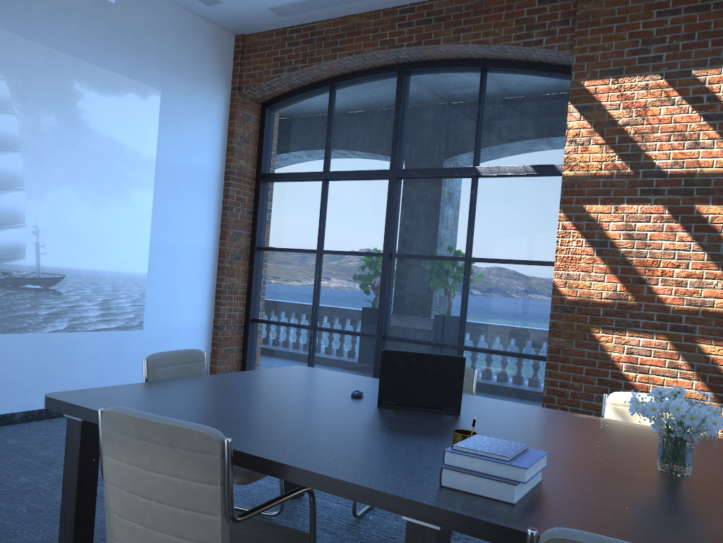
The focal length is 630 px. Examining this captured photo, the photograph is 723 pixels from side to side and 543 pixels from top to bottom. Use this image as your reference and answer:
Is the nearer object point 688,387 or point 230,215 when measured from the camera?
point 688,387

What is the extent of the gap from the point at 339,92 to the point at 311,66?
461mm

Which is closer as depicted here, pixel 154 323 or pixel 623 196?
pixel 623 196

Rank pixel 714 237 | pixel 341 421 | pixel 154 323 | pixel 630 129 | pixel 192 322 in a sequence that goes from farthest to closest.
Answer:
1. pixel 192 322
2. pixel 154 323
3. pixel 630 129
4. pixel 714 237
5. pixel 341 421

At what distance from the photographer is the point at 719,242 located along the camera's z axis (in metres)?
4.40

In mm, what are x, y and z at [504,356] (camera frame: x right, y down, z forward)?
(1302, 547, 5699)

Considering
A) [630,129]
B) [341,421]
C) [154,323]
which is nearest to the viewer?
[341,421]

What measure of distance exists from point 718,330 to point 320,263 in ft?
12.7

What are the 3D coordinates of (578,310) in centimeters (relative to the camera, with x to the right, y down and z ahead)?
(170, 11, 490)

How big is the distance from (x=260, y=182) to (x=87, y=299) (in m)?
2.43

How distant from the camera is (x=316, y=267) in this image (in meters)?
6.79

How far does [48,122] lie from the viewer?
5194mm

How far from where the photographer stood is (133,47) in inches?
229

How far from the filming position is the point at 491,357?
18.9 ft

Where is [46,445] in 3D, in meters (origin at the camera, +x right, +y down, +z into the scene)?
(-2.33, 1.10, 4.64)

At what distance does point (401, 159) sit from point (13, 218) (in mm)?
3529

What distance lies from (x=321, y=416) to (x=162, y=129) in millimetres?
4515

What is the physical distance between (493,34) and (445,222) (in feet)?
5.60

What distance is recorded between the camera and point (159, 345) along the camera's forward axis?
251 inches

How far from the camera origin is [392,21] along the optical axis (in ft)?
19.3

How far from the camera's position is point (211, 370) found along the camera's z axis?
274 inches

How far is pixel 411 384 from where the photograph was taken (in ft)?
9.57
